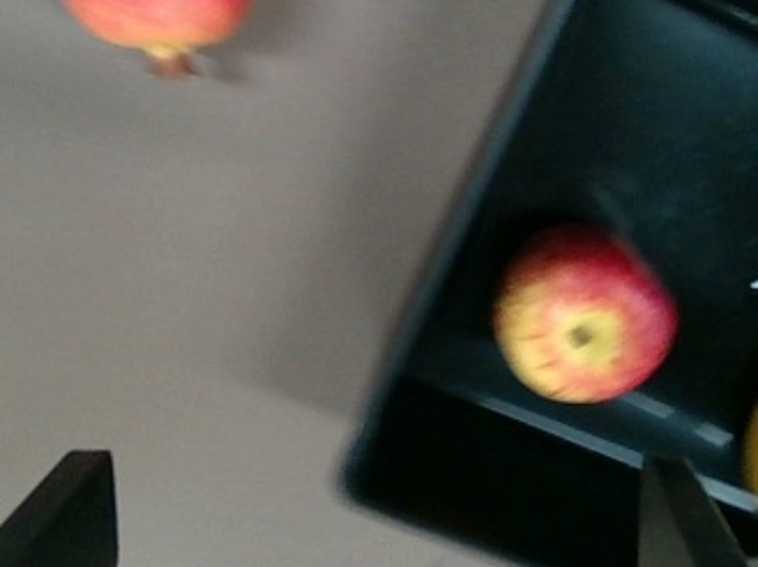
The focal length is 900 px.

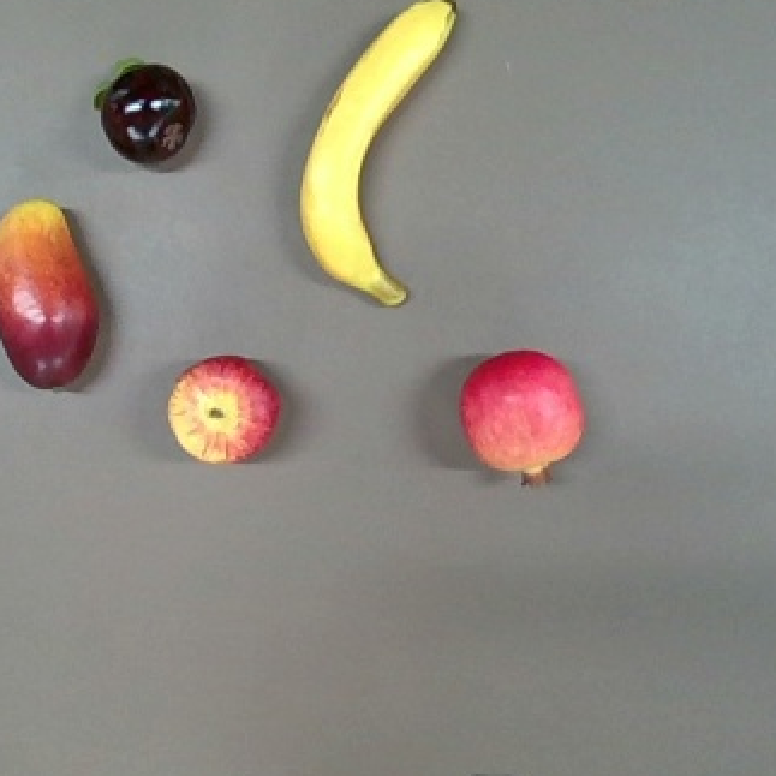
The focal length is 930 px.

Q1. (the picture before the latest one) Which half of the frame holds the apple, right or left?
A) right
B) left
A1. A) right

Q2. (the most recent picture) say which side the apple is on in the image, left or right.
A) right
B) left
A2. B) left

